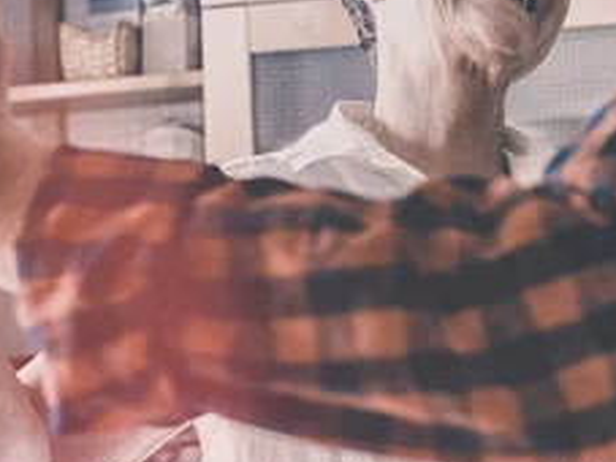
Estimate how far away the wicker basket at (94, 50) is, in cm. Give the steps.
Endpoints: (59, 50), (139, 50)
Physical size: about 18.2 cm
Size in the image = 139 - 59 = 80 px
Focal length: about 1250 px
Distance = focal length * physical size / size in the image = 1250 * 18.2 / 80 = 284.4 cm
